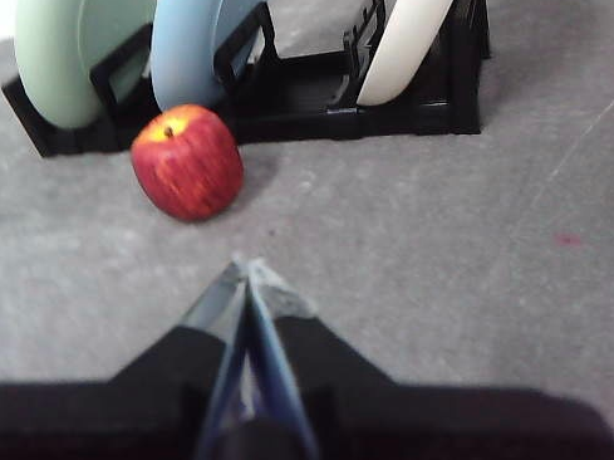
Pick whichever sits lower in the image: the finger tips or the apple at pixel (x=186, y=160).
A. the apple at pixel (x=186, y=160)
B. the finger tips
B
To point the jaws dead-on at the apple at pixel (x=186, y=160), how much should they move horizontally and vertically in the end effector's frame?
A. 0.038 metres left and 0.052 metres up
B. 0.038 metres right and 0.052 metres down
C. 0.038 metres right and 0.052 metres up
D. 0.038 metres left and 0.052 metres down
D
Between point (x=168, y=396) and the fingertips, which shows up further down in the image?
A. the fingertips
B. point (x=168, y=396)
B
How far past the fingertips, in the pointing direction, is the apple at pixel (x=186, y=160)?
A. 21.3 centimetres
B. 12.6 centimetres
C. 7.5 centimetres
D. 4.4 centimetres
A
